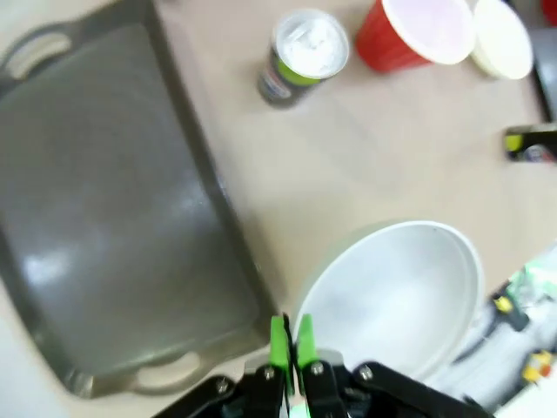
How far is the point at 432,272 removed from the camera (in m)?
0.15

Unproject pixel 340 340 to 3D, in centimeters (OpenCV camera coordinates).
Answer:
(3.7, 6.6, 15.7)

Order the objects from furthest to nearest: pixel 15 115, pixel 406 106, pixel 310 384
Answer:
pixel 406 106, pixel 15 115, pixel 310 384

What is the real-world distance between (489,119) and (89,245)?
1.640ft

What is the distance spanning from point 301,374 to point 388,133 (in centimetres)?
31.0

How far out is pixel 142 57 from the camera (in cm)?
26.6

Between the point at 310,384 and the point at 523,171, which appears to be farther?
the point at 523,171

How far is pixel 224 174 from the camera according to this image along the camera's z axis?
30.7cm

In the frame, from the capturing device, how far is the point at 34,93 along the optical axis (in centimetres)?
23.2

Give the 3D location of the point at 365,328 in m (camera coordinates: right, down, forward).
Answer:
(0.051, 0.061, 0.159)

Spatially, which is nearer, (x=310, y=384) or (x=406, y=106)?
(x=310, y=384)

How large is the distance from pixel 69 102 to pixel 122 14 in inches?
4.07

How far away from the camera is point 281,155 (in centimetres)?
32.1

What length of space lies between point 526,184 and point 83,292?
0.60 metres

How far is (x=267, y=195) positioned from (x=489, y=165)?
0.30m

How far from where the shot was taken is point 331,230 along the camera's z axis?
34.7 centimetres

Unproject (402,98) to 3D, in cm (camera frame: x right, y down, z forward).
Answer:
(15.2, -13.6, 32.9)

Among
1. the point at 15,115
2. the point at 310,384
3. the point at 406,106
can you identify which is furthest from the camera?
the point at 406,106

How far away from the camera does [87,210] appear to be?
0.877 feet

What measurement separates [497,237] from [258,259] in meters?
0.34

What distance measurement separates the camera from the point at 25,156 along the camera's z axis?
0.789 feet

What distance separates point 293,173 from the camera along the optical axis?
1.074 feet
